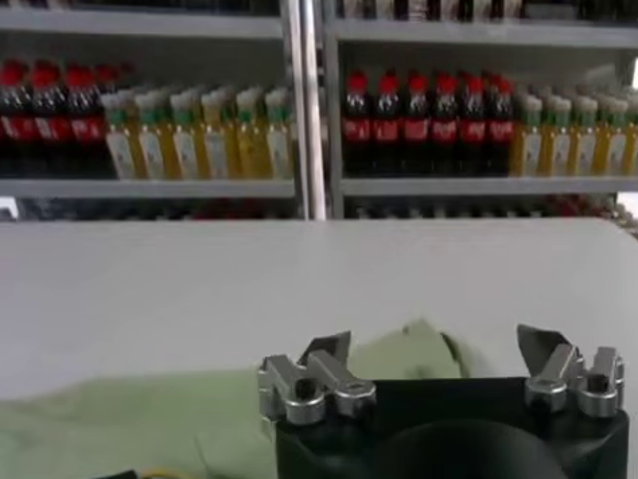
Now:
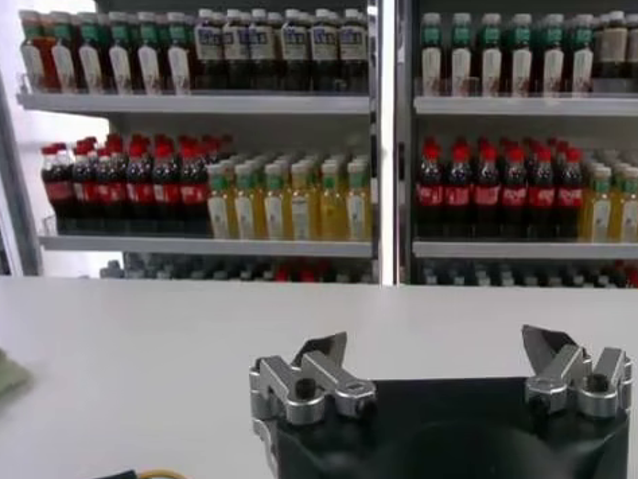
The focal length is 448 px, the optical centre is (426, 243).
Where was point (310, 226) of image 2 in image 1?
[228, 165]
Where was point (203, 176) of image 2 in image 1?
[98, 109]
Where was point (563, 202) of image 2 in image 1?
[494, 136]
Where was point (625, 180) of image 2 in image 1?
[555, 114]
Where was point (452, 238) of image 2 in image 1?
[382, 175]
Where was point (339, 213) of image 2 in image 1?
[260, 150]
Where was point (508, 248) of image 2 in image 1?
[440, 184]
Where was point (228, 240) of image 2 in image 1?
[135, 181]
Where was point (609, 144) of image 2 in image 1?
[540, 77]
